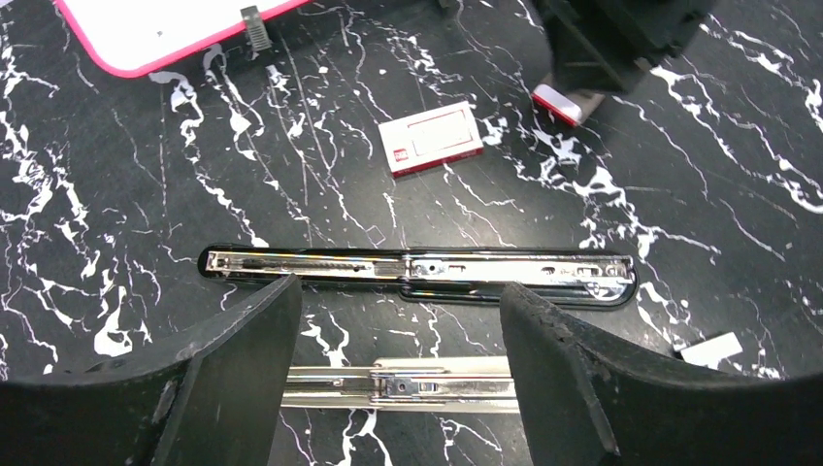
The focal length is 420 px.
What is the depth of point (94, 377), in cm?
6.2
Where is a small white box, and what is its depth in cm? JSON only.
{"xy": [433, 138], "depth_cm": 30.4}
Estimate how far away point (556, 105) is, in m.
0.301
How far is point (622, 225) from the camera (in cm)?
28.7
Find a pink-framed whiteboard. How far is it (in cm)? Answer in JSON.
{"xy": [138, 34], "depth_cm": 30.3}
